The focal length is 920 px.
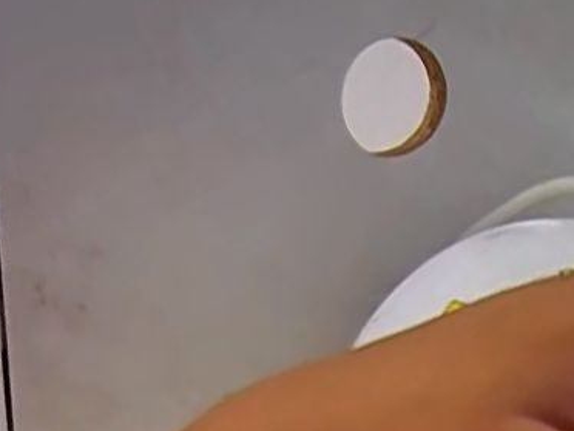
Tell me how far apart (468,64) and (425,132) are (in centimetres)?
4.2

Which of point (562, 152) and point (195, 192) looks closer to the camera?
point (195, 192)

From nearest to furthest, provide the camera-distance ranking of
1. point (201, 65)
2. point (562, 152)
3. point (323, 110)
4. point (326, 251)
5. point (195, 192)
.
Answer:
point (201, 65)
point (195, 192)
point (323, 110)
point (326, 251)
point (562, 152)

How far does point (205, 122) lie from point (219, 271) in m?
0.120

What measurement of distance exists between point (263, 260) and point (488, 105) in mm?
149

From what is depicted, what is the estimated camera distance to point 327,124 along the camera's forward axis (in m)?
0.446

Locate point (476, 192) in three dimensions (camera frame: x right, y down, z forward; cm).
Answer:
(10.9, -1.3, 52.7)

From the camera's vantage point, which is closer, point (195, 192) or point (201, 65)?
point (201, 65)

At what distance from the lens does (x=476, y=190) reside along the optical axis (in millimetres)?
525

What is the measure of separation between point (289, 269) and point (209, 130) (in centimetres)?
13.7

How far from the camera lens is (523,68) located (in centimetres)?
49.9

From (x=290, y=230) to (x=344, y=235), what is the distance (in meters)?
0.039

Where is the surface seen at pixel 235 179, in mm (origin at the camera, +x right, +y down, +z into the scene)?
(-23, -16, 405)

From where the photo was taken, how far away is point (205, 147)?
1.219 feet

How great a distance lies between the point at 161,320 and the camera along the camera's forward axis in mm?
470

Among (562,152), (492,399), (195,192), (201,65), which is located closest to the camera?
(492,399)

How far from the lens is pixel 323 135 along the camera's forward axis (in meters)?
0.443

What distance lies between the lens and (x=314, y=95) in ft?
1.430

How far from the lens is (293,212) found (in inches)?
17.77

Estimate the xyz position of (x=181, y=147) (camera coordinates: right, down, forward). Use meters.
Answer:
(-0.042, -0.027, 0.367)

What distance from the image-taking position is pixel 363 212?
485 millimetres

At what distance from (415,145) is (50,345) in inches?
8.34

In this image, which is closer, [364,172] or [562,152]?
[364,172]
